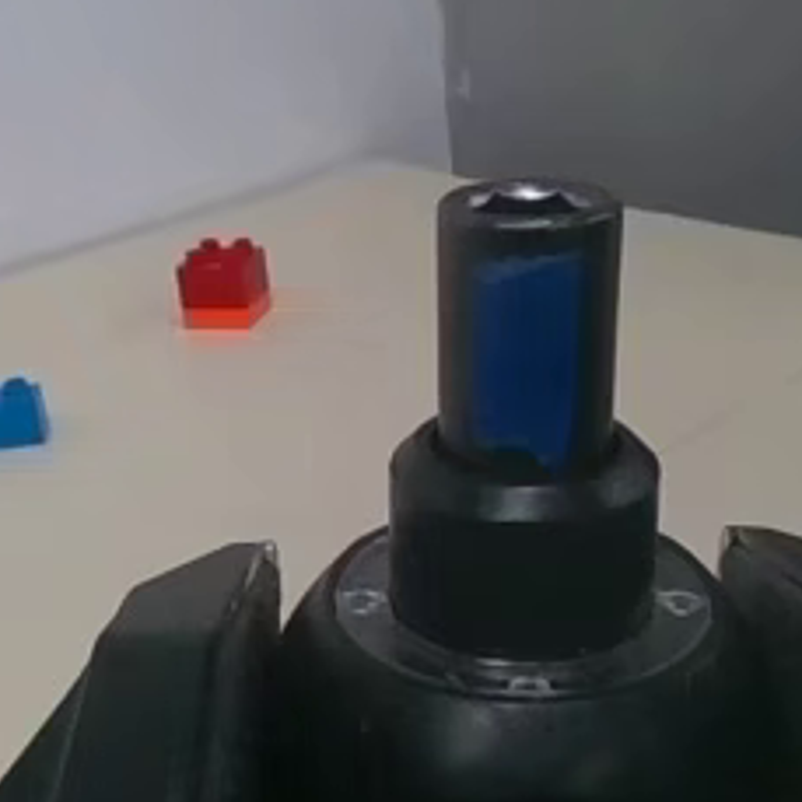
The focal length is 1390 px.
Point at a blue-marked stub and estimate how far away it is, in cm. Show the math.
Position in the image: (523, 327)
Edge pixels: (519, 451), (529, 259)
Span in pixels = √((529 − 519)² + (451 − 259)²) = 192 px
Real span ≈ 1.1 cm
Depth = focal length × real span ÷ span in pixels = 1390 × 1.1 ÷ 192 = 8.0 cm
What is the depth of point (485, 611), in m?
0.080
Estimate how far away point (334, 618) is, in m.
0.086
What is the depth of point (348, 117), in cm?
79.2
